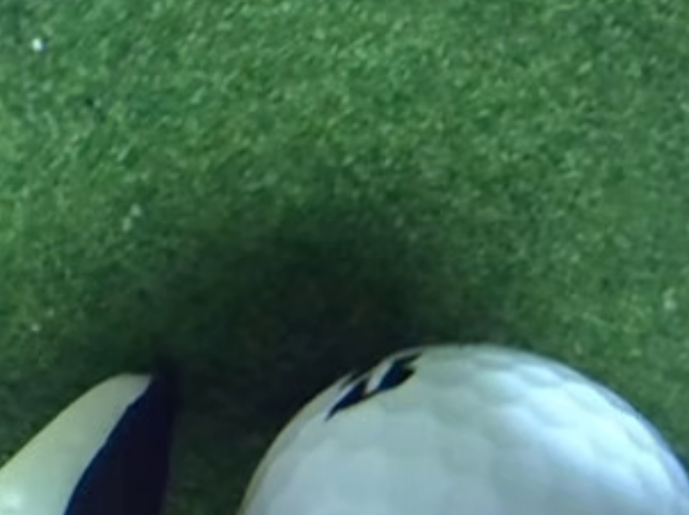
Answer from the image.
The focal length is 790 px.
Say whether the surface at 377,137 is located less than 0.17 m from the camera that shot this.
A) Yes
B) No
A)
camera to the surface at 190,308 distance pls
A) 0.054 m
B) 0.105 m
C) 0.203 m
B)
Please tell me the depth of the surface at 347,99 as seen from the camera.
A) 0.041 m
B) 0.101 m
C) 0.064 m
B)
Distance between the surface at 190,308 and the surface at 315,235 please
0.019 m
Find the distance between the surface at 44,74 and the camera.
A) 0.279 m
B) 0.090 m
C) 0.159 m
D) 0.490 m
B)
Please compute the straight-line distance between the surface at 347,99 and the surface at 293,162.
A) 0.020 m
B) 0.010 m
B)
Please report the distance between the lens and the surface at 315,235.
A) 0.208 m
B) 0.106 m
B)
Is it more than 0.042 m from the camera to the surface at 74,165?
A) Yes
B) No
A)
